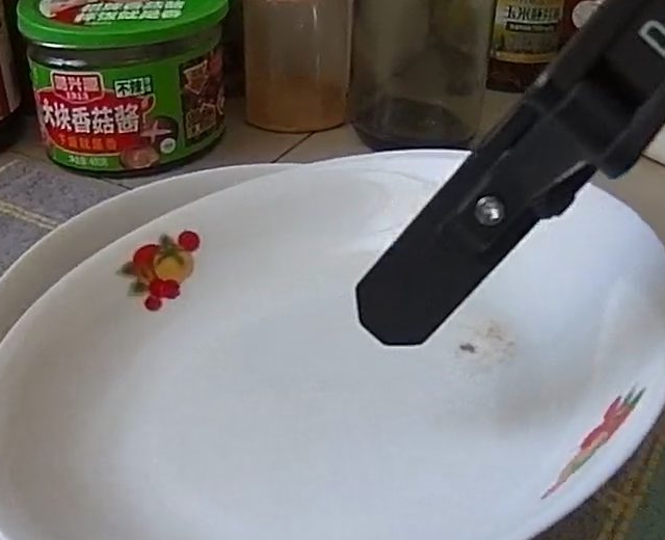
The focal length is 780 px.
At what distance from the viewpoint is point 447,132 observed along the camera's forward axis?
381mm

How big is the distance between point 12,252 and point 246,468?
0.618ft

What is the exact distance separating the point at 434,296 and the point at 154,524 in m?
0.075

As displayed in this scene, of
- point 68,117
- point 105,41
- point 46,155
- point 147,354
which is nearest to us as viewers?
point 147,354

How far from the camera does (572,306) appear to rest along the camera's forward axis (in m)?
0.187

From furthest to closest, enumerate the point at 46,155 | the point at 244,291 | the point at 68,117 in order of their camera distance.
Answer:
the point at 46,155 > the point at 68,117 > the point at 244,291

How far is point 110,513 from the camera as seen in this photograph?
5.82 inches

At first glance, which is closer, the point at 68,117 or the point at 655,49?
the point at 655,49

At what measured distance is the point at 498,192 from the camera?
140mm

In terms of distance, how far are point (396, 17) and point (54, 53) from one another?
0.517ft

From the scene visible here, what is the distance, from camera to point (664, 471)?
228 millimetres

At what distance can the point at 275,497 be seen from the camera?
0.165m

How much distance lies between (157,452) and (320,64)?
26.7 cm

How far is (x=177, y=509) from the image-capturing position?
158 millimetres

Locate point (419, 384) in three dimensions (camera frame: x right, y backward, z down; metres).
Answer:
(0.022, -0.194, 0.029)

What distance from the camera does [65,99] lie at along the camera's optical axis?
1.130 ft

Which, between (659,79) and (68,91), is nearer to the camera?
(659,79)

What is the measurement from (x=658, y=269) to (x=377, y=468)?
0.262ft

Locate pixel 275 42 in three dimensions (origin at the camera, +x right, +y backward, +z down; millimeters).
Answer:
(-27, -385, -118)

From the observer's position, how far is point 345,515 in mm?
160

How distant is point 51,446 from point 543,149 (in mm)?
118

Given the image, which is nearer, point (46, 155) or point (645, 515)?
point (645, 515)

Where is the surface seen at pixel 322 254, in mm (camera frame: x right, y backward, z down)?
(-3, -229, -4)
